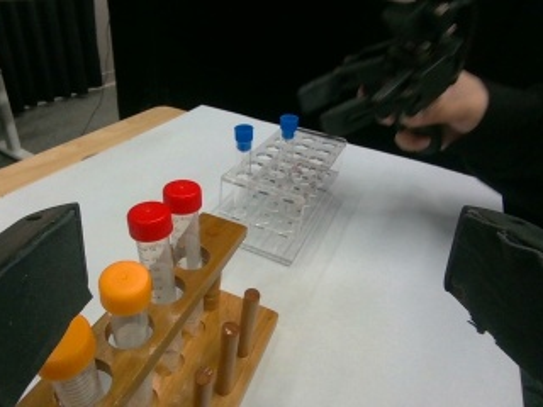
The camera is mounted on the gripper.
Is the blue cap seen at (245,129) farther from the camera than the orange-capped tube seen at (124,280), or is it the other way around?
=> The blue cap sits farther back.
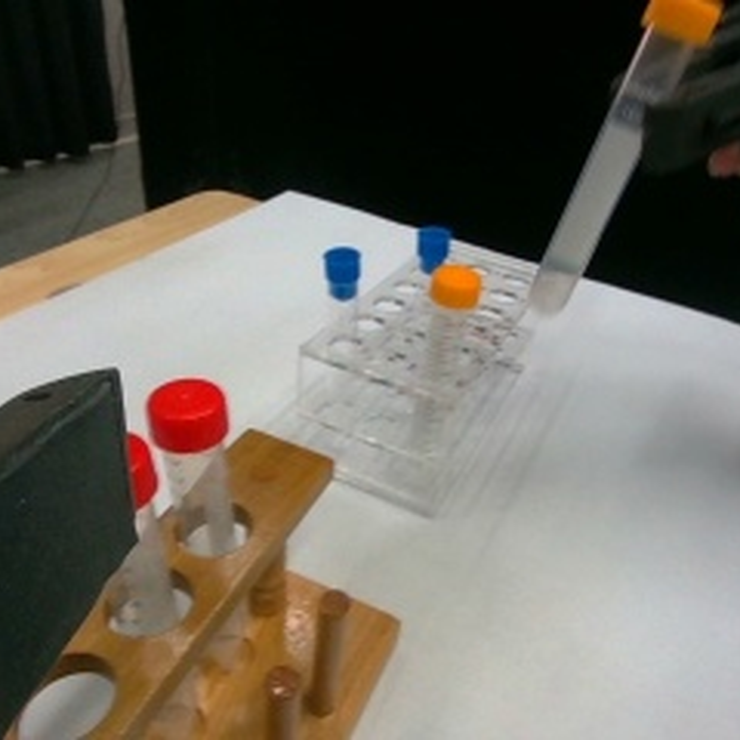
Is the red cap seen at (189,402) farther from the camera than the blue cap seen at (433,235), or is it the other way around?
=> The blue cap sits farther back.
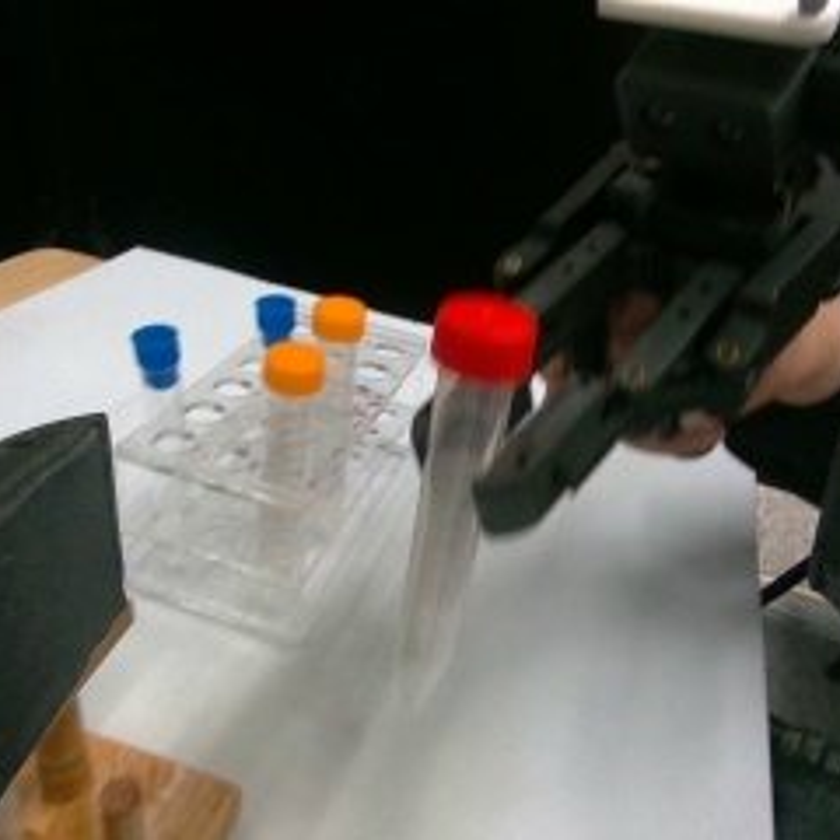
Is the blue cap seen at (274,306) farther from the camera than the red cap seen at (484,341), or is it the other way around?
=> The blue cap sits farther back.
